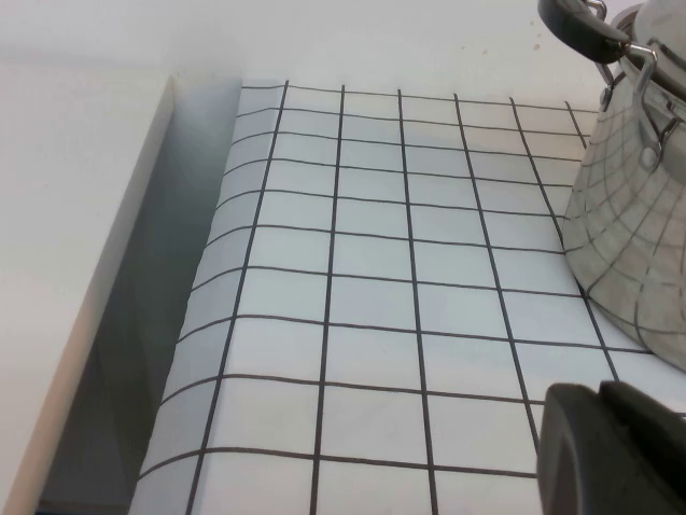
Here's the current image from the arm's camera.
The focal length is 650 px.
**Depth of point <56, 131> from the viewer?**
19.7 in

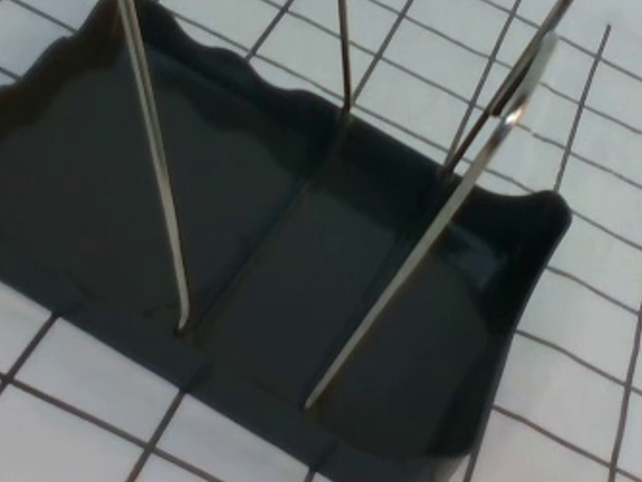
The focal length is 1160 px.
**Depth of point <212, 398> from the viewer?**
14.8 in

